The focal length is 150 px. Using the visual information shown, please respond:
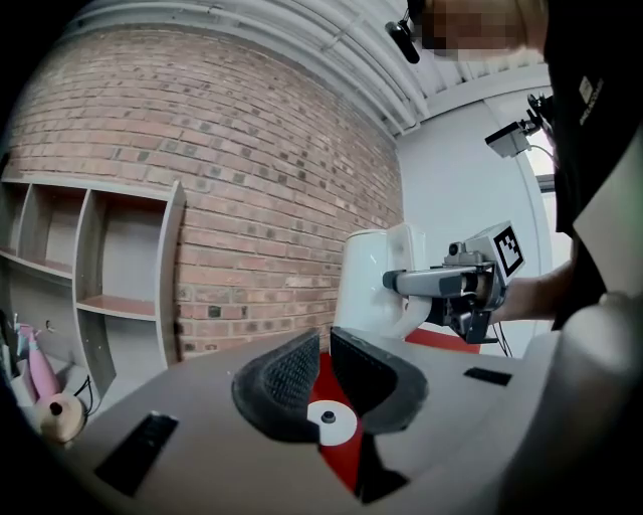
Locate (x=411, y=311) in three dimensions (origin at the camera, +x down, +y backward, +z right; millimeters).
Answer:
(68, -166, 107)

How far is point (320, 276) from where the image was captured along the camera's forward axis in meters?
0.686

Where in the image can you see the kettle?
(367, 282)

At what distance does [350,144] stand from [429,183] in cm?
80.2

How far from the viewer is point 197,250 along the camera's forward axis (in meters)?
0.393

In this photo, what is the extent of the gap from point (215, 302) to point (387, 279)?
0.507 m

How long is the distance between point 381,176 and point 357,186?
1.208 ft

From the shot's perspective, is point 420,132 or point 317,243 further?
point 420,132

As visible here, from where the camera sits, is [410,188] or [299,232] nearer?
[299,232]

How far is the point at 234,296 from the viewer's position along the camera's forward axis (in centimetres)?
46.0

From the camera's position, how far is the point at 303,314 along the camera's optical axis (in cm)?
62.4

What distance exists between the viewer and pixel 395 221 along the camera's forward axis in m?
1.170

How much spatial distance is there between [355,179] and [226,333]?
100.1 centimetres

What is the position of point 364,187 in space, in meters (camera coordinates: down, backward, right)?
(-0.444, -0.922, 0.259)

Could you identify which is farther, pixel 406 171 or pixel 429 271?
pixel 406 171

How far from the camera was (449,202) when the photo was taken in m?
0.977

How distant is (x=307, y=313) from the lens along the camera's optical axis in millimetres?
636

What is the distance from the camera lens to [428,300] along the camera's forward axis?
0.156m
